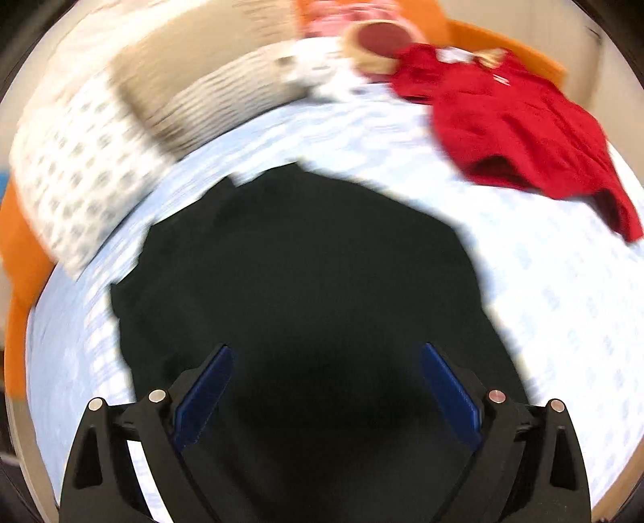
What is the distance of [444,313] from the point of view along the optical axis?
0.688 feet

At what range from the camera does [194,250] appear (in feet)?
0.992

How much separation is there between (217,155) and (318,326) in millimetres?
417

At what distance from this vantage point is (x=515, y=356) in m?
0.185

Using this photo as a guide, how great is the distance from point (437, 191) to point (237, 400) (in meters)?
0.339

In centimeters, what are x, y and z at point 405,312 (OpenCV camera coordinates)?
(7.8, 3.3, 21.9)

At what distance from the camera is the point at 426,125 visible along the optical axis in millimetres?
354

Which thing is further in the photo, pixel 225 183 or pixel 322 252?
pixel 225 183

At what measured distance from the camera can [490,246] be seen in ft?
0.779

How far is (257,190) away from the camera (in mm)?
305

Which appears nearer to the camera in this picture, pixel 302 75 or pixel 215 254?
pixel 215 254

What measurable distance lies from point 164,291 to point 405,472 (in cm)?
35.2

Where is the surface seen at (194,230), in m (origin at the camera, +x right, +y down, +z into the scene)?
(-0.180, -0.066, 0.322)

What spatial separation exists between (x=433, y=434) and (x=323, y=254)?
20.9 cm

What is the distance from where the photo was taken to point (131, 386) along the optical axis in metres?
0.261

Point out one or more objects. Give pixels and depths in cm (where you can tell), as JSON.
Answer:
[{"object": "black garment", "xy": [306, 290], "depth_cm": 24.9}, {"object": "plush toy", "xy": [374, 44]}, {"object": "red garment", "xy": [519, 121]}, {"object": "blue checked bed sheet", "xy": [543, 282]}]

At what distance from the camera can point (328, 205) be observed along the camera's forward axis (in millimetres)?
274

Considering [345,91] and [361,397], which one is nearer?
[361,397]
